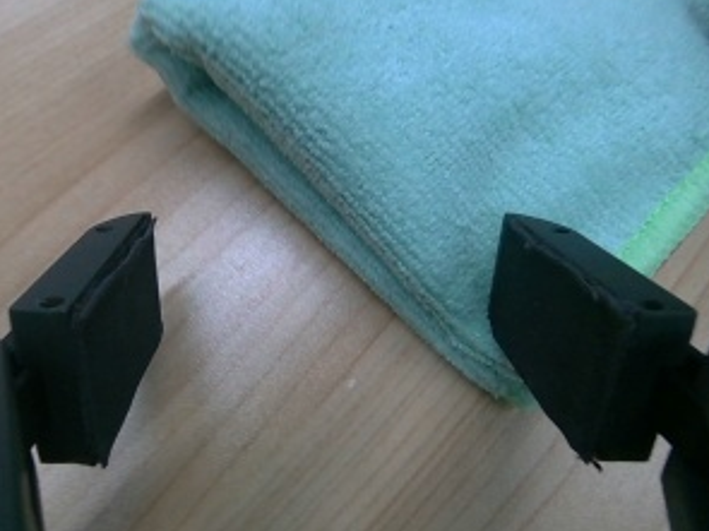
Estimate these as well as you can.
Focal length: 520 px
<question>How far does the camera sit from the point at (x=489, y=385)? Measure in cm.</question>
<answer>Roughly 11.1 cm.</answer>
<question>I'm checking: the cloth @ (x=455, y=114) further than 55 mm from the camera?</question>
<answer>Yes.</answer>
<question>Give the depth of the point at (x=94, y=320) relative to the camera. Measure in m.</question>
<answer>Roughly 0.067 m.</answer>
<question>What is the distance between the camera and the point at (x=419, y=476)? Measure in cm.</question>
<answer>Roughly 10.7 cm.</answer>
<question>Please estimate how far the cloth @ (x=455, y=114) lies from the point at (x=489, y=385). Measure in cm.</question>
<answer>Roughly 5.6 cm.</answer>
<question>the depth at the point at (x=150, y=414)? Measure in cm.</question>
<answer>Roughly 10.2 cm.</answer>
